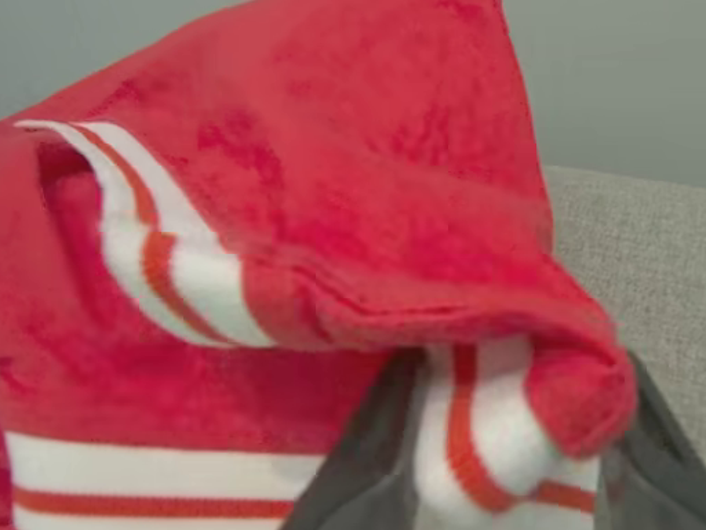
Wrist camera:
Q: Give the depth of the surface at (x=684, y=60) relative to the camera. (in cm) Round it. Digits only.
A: 41
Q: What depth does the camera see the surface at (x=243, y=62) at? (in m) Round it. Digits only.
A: 0.14
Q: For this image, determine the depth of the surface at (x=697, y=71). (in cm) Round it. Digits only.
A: 41
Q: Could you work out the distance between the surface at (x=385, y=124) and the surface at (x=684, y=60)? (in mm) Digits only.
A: 360
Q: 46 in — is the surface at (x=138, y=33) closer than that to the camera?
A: yes
